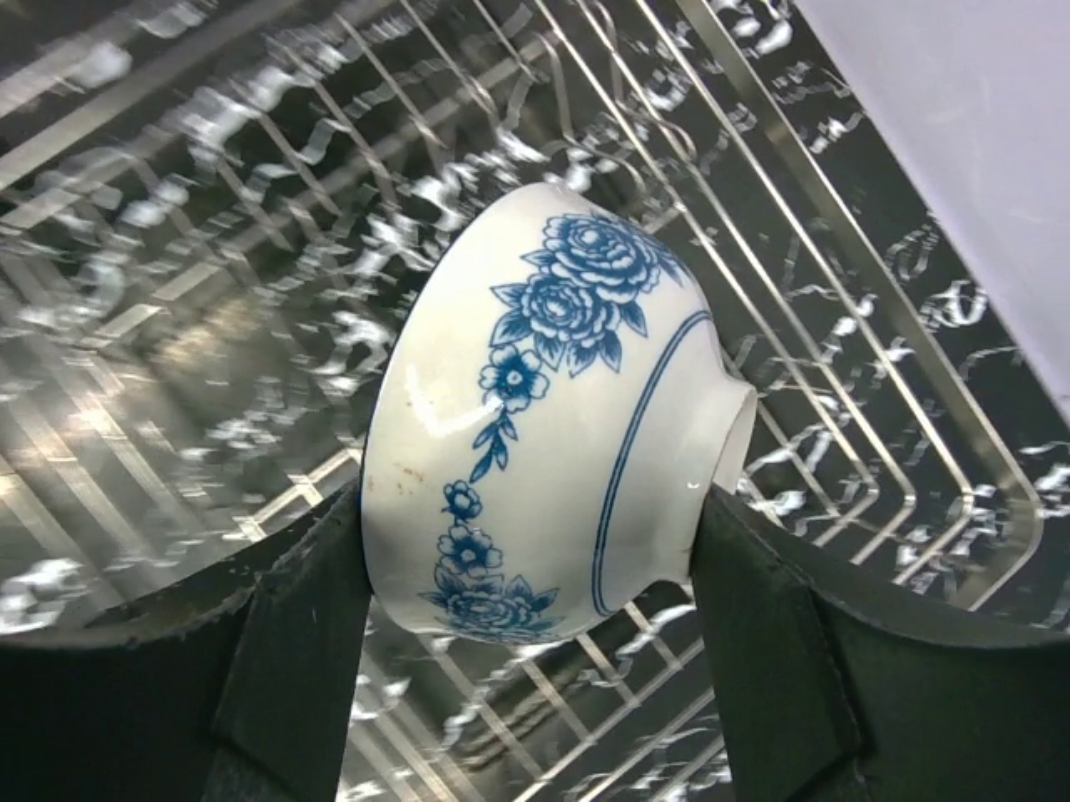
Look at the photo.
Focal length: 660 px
Which of the white bowl at (x=535, y=401) and the dish rack at (x=870, y=351) is at the greater distance from the camera?
dish rack

would the white bowl at (x=535, y=401) be more than 17 cm across
no

